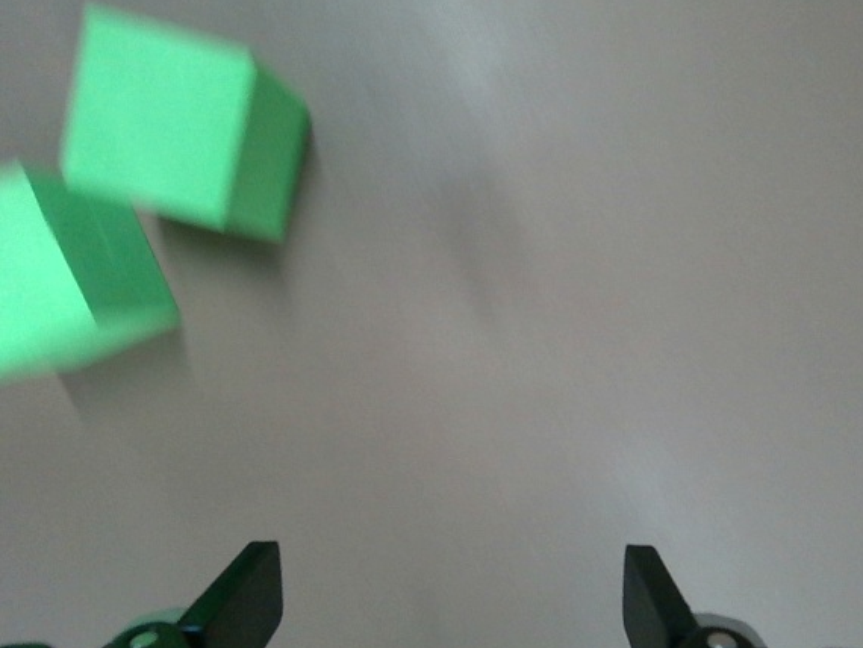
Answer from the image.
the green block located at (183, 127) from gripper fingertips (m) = 0.182
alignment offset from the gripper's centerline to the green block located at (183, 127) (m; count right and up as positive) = [-0.099, 0.141]
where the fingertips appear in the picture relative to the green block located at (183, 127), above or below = below
